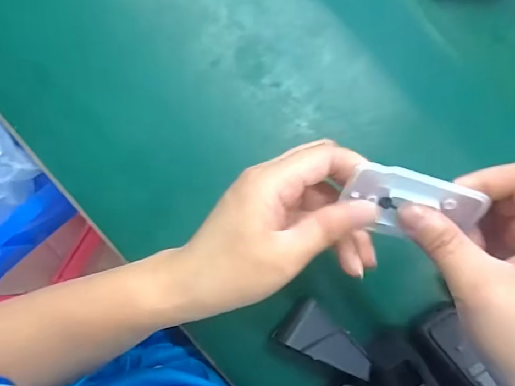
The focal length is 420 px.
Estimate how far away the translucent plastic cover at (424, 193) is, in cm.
22.2
